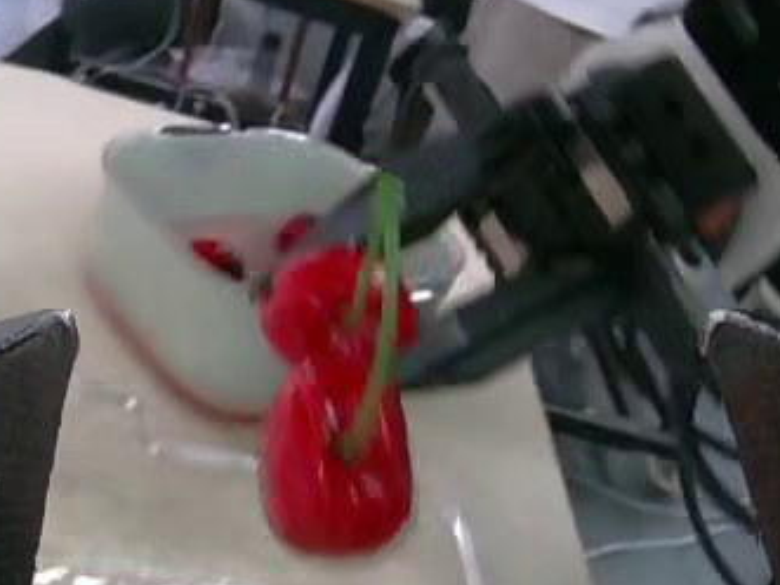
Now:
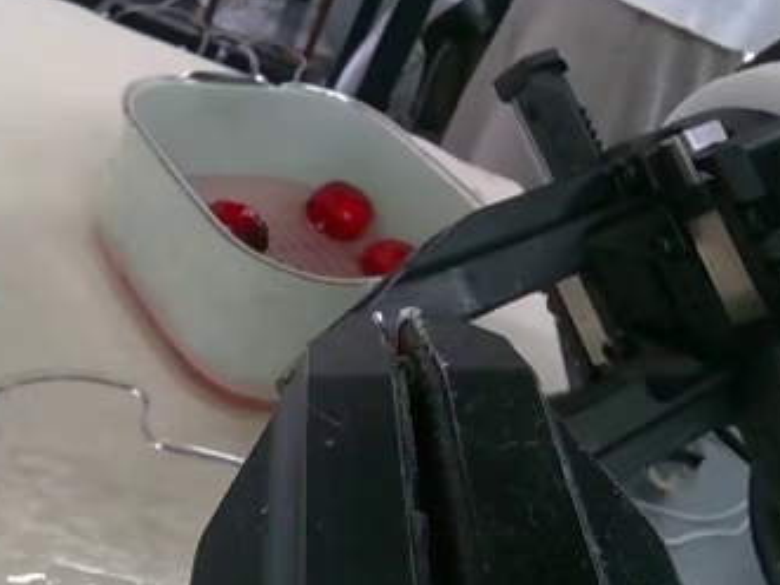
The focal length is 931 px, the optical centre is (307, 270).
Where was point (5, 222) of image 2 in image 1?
[4, 278]
